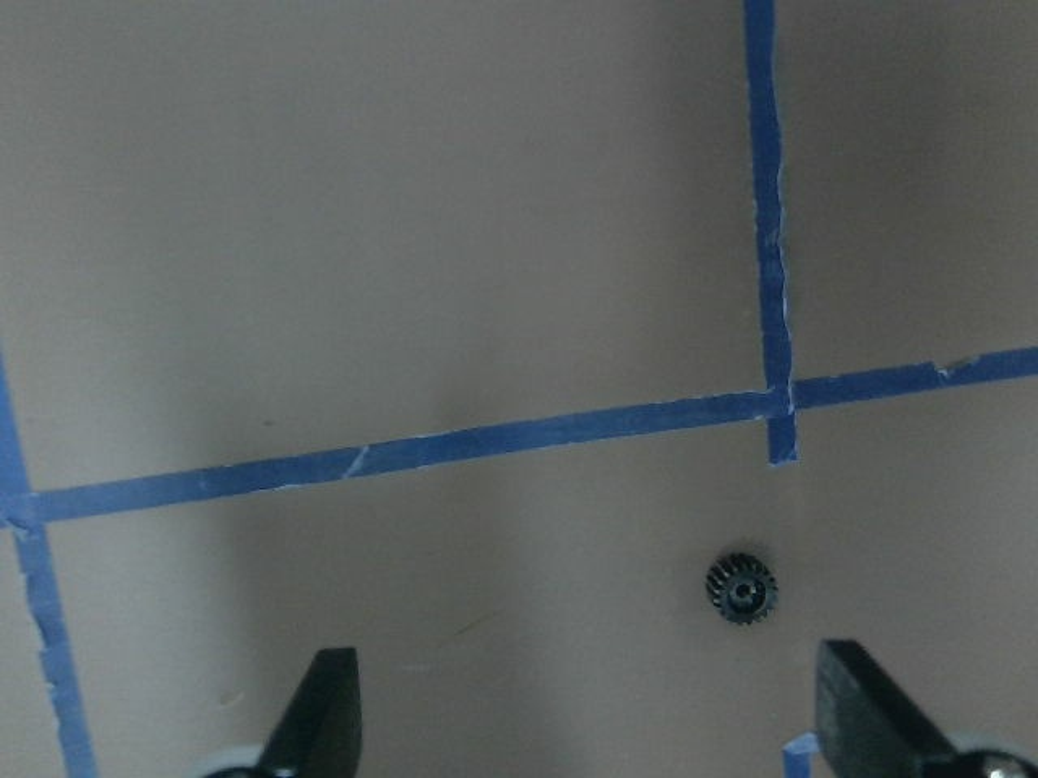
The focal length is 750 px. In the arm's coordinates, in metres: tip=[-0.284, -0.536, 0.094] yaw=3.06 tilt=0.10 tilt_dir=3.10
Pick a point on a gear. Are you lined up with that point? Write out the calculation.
Gear: at (740, 584)
Where the gripper would land: (536, 536)
Gap right in the picture ≈ 0.069 m
Gap up in the picture ≈ -0.018 m
Picture right, in the arm's axes = (cos(yaw), sin(yaw)) = (cos(3.06), sin(3.06)) = (-0.997, 0.082)
Picture up, in the arm's axes = (-sin(yaw), cos(yaw)) = (-0.082, -0.997)
Move = gap right × picture right + gap up × picture up = 0.069 × (-0.997, 0.082) + (-0.018) × (-0.082, -0.997) = (-0.067, 0.024) m
New position = tip + move = (-0.284, -0.536) + (-0.067, 0.024) = (-0.351, -0.512) m
Distance to move = √((-0.067)² + 0.024²) = 0.071 m
Lined up (within 0.02 m)? 0.071 ≥ 0.02, so no
